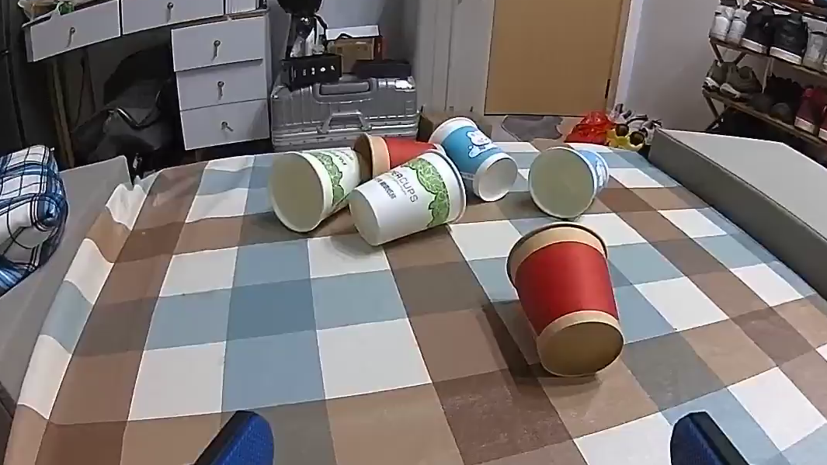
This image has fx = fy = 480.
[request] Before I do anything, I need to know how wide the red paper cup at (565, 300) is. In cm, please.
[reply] I'd estimate 5.8 centimeters.
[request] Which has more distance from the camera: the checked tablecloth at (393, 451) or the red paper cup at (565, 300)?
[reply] It's the red paper cup.
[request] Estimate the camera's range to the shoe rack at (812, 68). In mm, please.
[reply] Approximately 1073 millimeters.
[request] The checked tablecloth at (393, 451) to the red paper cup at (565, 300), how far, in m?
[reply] Best guess: 0.128 meters.
